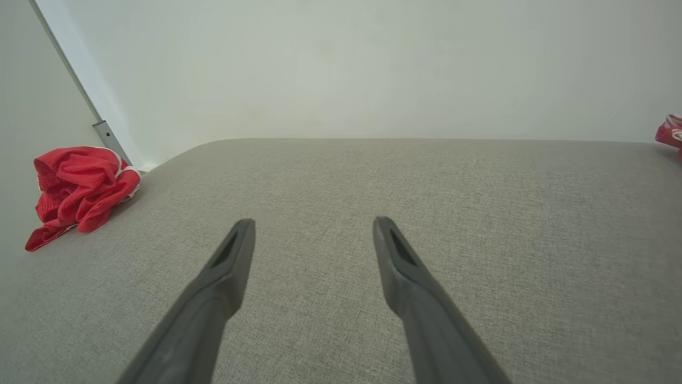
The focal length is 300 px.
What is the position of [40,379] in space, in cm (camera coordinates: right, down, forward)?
(-24.0, 15.1, 20.9)

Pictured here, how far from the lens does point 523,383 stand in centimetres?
14.3

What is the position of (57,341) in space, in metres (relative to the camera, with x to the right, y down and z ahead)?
(-0.244, 0.130, 0.230)

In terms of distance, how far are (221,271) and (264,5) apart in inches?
24.12

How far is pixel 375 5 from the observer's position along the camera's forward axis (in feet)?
1.568

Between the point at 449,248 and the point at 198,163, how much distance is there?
1.343ft

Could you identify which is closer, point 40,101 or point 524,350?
point 524,350

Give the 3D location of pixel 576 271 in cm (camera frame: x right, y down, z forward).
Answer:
(14.4, 4.8, 18.5)

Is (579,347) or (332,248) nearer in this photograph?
(579,347)

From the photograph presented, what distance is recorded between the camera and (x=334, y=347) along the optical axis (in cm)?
17.4

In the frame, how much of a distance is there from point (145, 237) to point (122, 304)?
8.6 cm

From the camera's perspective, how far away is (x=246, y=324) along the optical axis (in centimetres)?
19.8

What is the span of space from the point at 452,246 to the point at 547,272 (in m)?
0.057

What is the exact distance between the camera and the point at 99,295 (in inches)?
10.05

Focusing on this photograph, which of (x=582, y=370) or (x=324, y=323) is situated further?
(x=324, y=323)

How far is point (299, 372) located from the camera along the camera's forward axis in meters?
0.167

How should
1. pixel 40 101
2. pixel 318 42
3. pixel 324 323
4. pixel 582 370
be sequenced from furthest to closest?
pixel 40 101 → pixel 318 42 → pixel 324 323 → pixel 582 370

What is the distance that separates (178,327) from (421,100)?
530 mm

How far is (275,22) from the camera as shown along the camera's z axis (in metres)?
0.559

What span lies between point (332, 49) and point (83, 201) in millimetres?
454

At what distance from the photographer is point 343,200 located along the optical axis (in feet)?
0.943

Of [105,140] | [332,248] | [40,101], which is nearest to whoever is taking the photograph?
[332,248]

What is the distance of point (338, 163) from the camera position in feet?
1.184
